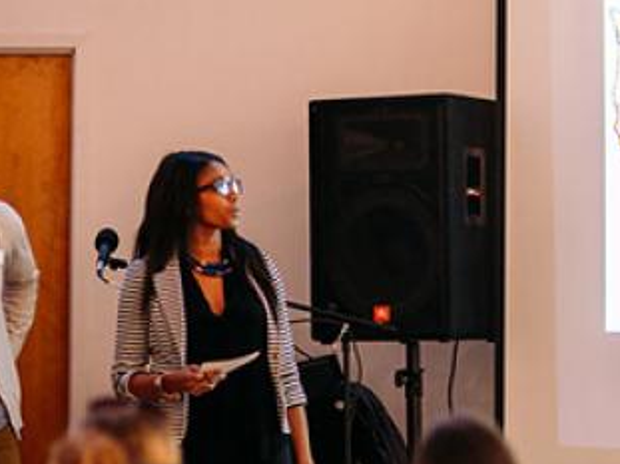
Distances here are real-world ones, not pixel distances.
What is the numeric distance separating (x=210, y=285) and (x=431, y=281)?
1066 millimetres

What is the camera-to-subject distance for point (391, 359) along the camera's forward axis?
745 cm

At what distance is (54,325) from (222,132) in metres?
0.97

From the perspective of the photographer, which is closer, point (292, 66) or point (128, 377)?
point (128, 377)

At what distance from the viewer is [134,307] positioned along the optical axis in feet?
19.0

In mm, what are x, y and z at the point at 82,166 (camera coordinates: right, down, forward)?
(-838, -244, 7637)

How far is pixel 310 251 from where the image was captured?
23.7 feet

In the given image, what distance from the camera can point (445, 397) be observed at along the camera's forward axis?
7.40m

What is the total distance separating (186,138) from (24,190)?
0.65 metres

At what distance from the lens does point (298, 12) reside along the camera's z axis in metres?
7.52

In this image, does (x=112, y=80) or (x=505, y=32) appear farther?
(x=112, y=80)

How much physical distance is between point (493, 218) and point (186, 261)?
135 cm

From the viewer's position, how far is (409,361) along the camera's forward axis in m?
6.87

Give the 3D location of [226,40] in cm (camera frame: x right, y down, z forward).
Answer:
(-31, -71, 756)

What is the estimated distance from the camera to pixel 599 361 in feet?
20.9

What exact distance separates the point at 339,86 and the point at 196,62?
0.54 metres

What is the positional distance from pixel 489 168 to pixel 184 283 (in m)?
1.58

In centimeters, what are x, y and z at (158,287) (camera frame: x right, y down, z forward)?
(-42, 16, 577)

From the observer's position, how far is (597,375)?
6.39m

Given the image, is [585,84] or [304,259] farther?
[304,259]

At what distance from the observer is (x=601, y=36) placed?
251 inches
